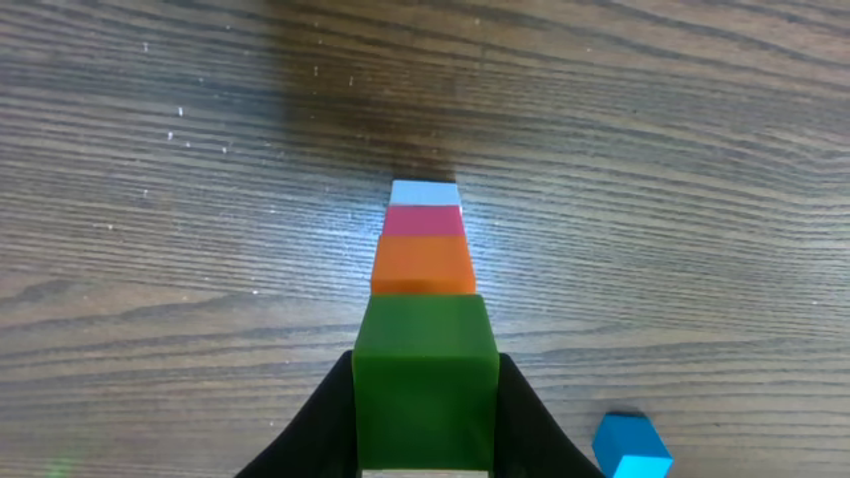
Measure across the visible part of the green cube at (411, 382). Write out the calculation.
Actual size ≈ 2.7 cm
Edges: (355, 382), (497, 382)
Size in the image = 497 - 355 = 142 px
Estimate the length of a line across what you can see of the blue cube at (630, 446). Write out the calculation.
Actual size ≈ 3.5 cm
Edges: (593, 446), (664, 446)
Size in the image = 664 - 593 = 71 px
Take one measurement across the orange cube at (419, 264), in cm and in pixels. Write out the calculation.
Actual size ≈ 2.6 cm
Edges: (375, 264), (472, 264)
Size in the image = 472 - 375 = 97 px
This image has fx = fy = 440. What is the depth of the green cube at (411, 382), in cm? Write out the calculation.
Distance = focal length * actual size / size in the image = 440 * 2.7 / 142 = 8.4 cm
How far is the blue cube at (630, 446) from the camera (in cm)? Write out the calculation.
Distance = focal length * actual size / size in the image = 440 * 3.5 / 71 = 21.7 cm
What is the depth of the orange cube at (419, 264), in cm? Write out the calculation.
Distance = focal length * actual size / size in the image = 440 * 2.6 / 97 = 11.8 cm
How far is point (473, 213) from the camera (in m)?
0.18
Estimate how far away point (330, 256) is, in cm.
18.9
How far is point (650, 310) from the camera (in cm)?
20.4
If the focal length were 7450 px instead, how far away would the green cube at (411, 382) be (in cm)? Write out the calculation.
Distance = focal length * actual size / size in the image = 7450 * 2.7 / 142 = 141.7 cm
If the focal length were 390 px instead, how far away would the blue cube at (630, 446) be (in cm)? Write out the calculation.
Distance = focal length * actual size / size in the image = 390 * 3.5 / 71 = 19.2 cm
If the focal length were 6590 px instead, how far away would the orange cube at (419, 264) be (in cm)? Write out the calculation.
Distance = focal length * actual size / size in the image = 6590 * 2.6 / 97 = 176.6 cm
